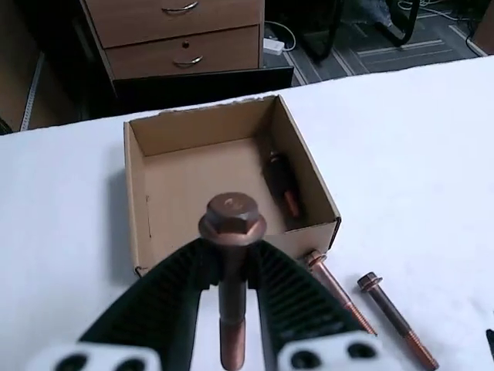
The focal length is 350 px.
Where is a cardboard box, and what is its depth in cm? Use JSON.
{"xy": [189, 156], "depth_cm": 36.7}
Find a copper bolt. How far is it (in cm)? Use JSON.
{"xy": [369, 282], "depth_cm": 26.9}
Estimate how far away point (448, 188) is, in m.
0.34
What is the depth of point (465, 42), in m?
1.84
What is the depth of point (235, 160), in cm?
36.4
